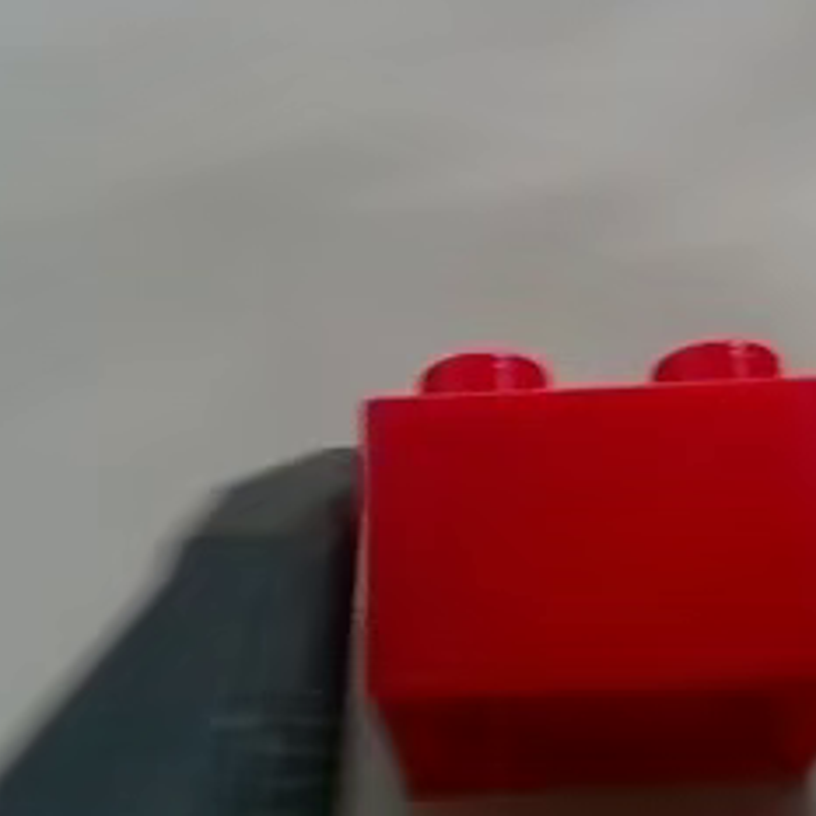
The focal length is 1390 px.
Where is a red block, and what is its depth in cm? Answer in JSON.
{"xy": [621, 583], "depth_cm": 8.9}
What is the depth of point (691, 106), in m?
0.132
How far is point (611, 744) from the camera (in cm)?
9.7
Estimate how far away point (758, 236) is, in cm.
12.2
